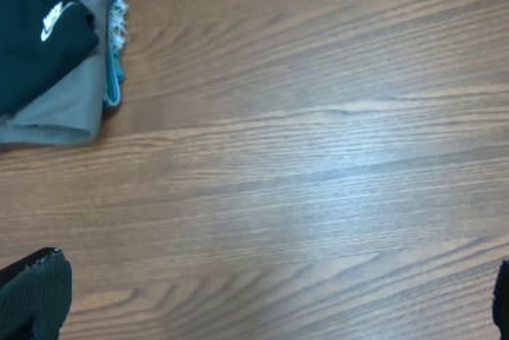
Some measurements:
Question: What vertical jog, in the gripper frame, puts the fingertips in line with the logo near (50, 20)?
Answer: down 1.2in

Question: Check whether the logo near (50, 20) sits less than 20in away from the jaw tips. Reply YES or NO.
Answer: YES

